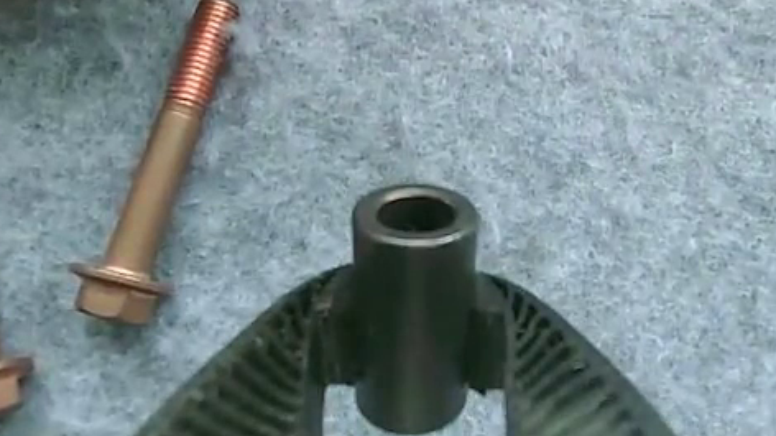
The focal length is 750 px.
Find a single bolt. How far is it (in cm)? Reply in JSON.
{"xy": [168, 153], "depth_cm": 16.3}
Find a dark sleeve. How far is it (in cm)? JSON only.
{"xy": [415, 252], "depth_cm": 10.2}
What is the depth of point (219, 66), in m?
0.173
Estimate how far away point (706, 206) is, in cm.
17.7
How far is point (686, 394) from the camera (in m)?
0.167
